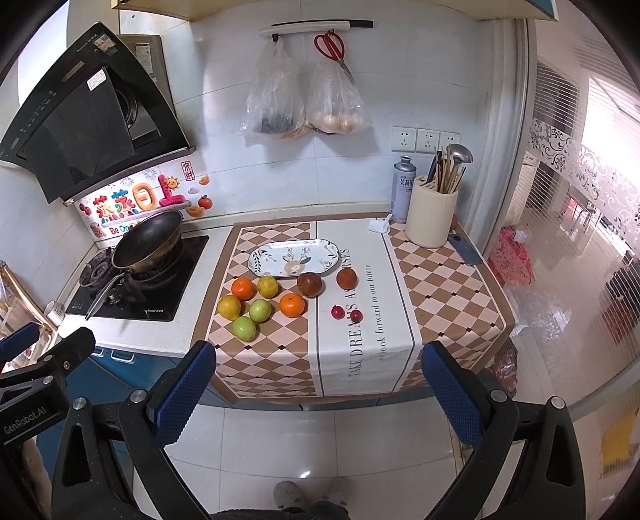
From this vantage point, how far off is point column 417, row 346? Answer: approximately 530 millimeters
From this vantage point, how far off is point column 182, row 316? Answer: approximately 628 millimeters
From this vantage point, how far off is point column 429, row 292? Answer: approximately 628 millimeters
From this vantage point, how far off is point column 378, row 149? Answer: approximately 742 millimeters
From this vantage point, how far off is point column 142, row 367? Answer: approximately 673 millimeters
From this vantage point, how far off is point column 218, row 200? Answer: approximately 865 millimeters
